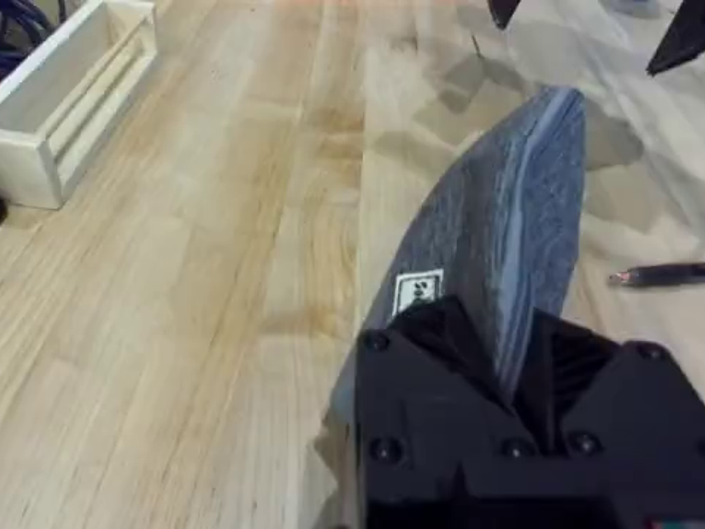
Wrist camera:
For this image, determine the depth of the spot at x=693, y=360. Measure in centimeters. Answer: 28.3 centimeters
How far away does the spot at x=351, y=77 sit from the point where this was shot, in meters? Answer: 0.437 meters
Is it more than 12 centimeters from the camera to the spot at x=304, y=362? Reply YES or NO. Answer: YES
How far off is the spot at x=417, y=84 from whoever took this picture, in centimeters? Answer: 44.5 centimeters
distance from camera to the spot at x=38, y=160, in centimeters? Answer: 26.6 centimeters
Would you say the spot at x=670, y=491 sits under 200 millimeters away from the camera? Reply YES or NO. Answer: YES
